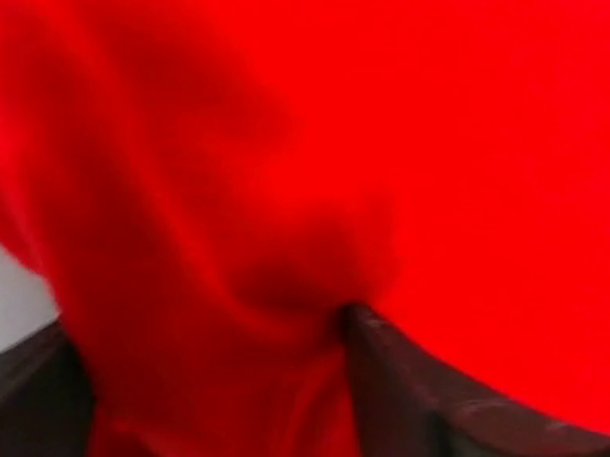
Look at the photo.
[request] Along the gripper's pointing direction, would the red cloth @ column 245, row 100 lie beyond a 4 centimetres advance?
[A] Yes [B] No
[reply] B
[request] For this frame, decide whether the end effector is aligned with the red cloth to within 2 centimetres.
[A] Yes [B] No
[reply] B
